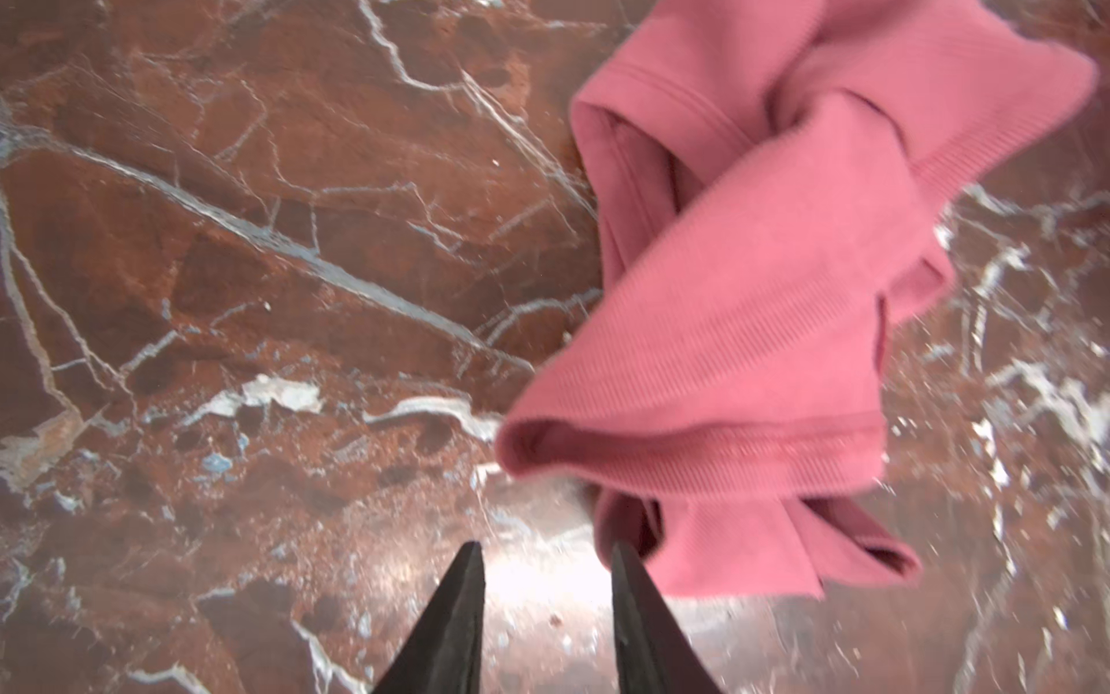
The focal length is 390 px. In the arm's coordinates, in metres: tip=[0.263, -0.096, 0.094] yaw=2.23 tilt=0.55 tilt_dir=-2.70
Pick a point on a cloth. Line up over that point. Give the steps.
Cloth: pixel (784, 133)
Spot straight below the gripper: (523, 478)
Offset right in the picture ≈ 0.075 m
Offset up in the picture ≈ 0.114 m
Picture right, in the arm's axes = (cos(yaw), sin(yaw)) = (cos(2.23), sin(2.23)) = (-0.612, 0.790)
Picture up, in the arm's axes = (-sin(yaw), cos(yaw)) = (-0.790, -0.612)
Move = offset right × picture right + offset up × picture up = 0.075 × (-0.612, 0.790) + 0.114 × (-0.790, -0.612) = (-0.136, -0.011) m
New position = tip + move = (0.263, -0.096) + (-0.136, -0.011) = (0.127, -0.107) m
Length of the move = √((-0.136)² + (-0.011)²) = 0.136 m
Lined up before moving (within 0.02 m)? 0.136 ≥ 0.02, so no
